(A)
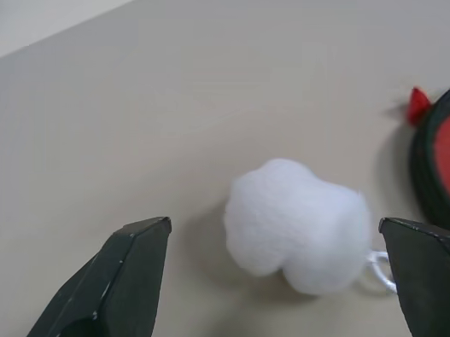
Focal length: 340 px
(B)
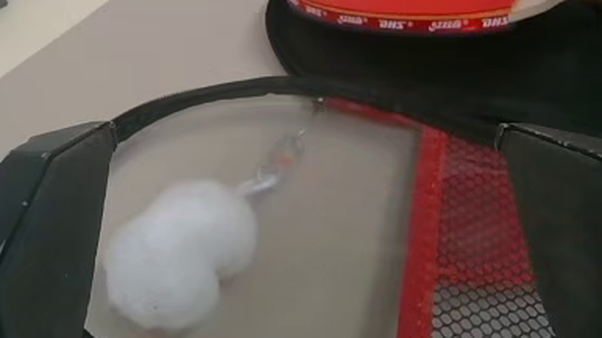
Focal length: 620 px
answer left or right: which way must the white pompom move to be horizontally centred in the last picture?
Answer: right
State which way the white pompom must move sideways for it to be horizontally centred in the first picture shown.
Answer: left
